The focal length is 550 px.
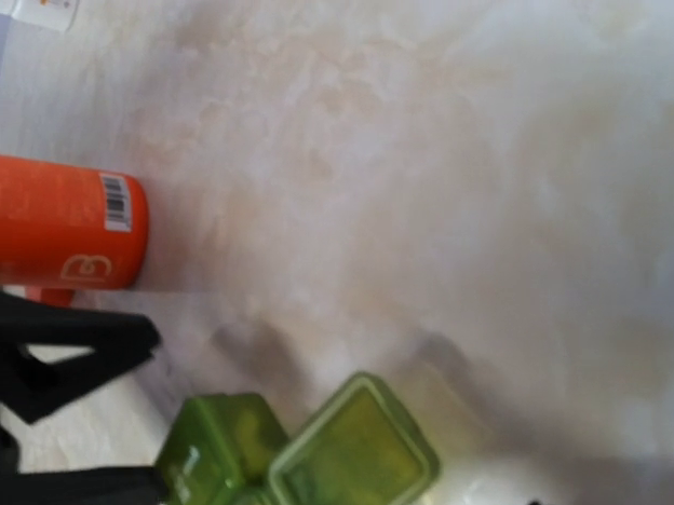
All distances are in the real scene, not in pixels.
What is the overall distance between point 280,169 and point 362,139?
33mm

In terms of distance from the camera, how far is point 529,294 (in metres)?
0.103

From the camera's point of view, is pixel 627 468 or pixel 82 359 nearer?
pixel 627 468

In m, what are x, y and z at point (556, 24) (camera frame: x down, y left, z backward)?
(-0.046, -0.044, -0.102)

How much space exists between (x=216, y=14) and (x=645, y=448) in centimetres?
19.7

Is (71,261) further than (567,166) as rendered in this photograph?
Yes

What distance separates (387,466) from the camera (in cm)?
10.6

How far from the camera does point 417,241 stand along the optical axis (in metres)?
0.124

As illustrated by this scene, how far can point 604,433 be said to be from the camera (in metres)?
0.090

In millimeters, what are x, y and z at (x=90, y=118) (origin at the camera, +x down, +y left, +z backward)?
(-77, 142, -296)

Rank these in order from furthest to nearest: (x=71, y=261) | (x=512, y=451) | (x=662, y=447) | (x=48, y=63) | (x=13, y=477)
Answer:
(x=48, y=63) > (x=71, y=261) > (x=13, y=477) > (x=512, y=451) > (x=662, y=447)

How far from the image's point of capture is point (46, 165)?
0.205 meters

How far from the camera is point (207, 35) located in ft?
0.664

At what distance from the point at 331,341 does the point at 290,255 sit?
1.15 inches

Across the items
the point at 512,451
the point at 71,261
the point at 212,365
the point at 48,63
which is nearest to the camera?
the point at 512,451

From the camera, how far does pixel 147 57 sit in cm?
24.3

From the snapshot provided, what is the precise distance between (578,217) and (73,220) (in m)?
0.180

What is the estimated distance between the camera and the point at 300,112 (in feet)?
0.515

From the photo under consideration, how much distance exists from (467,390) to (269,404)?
0.068 meters

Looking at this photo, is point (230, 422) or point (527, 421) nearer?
point (527, 421)

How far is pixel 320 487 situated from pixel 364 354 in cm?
3.4

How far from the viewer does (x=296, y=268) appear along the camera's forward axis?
153 millimetres

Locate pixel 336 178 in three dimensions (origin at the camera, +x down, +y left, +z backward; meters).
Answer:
(-0.019, 0.000, -0.144)
